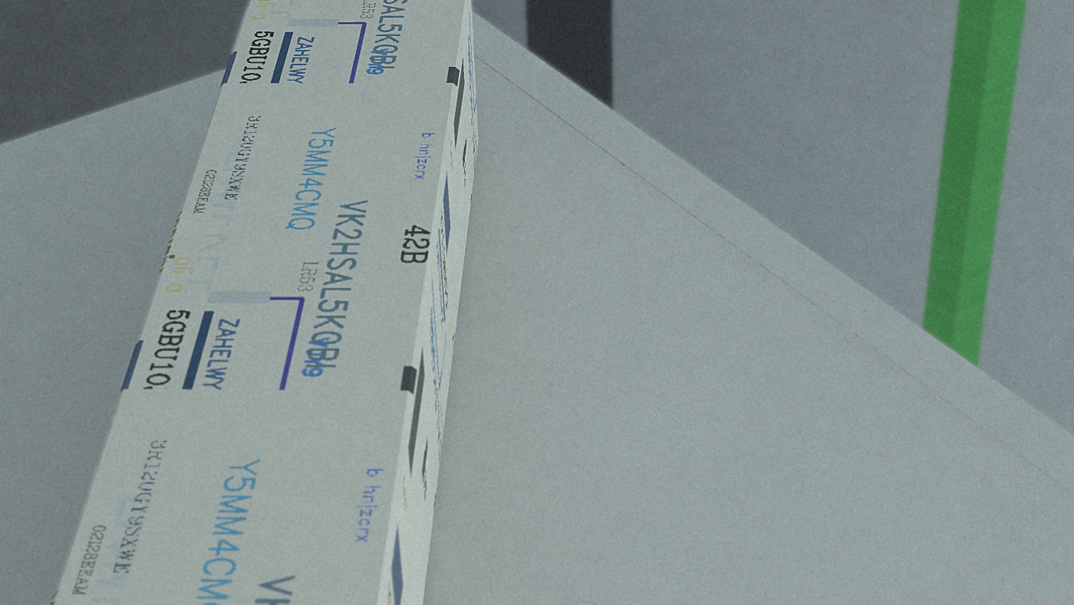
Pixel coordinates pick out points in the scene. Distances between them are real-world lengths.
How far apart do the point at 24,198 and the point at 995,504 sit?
0.207 metres

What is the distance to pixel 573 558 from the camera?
0.326m

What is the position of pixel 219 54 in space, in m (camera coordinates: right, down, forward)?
(-0.439, -0.343, 2.774)

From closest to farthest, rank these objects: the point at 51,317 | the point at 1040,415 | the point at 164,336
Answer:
the point at 164,336
the point at 1040,415
the point at 51,317

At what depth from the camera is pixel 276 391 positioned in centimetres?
30.3

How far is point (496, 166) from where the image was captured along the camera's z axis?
1.381ft

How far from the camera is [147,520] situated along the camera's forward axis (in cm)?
28.0

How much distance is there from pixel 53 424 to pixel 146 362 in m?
0.055

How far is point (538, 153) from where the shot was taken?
1.394 feet

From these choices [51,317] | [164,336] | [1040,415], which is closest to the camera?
[164,336]

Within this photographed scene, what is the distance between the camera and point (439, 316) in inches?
13.53

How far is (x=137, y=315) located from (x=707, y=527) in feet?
0.398

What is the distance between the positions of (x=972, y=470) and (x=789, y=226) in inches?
81.80

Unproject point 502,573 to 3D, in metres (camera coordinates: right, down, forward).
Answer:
(-0.006, 0.044, 0.323)

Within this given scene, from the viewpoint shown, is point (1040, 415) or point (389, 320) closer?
point (389, 320)

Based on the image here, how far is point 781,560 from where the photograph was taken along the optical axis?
0.324 m

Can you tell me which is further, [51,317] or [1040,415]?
[51,317]

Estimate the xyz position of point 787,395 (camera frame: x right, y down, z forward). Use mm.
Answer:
(45, 17, 358)

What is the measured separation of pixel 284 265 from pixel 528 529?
5.9 centimetres

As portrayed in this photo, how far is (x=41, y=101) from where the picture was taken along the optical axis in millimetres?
2682

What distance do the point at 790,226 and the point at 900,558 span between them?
209.7cm

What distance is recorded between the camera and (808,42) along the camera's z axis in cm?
275.9
